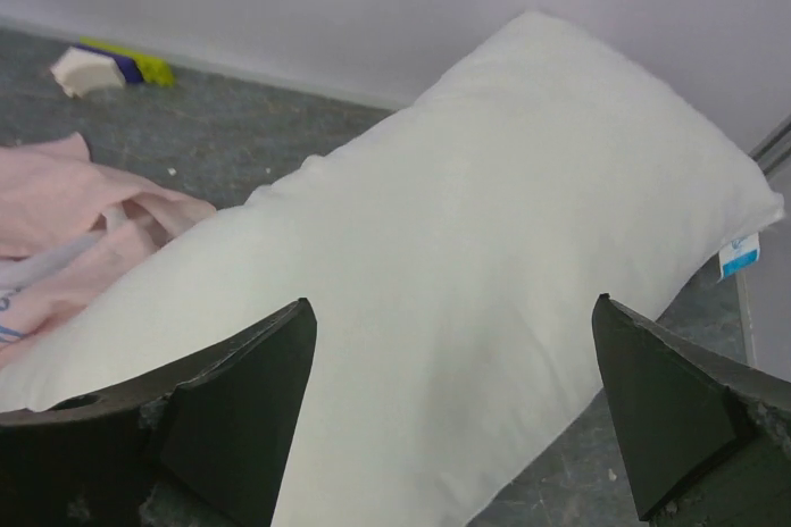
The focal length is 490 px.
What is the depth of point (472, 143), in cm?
34.8
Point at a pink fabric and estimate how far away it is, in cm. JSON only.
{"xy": [48, 192], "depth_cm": 44.3}
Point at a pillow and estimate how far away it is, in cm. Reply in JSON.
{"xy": [550, 189], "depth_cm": 33.7}
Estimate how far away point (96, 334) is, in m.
0.271
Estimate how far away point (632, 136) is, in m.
0.380
